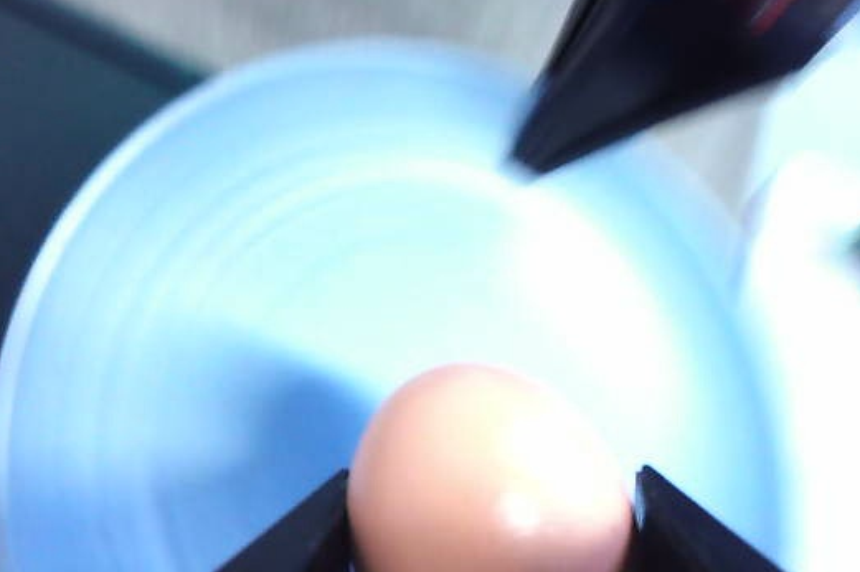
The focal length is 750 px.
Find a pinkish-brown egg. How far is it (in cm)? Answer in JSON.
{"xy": [492, 518], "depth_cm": 9.1}
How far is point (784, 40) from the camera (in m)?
0.175
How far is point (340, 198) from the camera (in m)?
0.207
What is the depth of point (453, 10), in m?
0.373
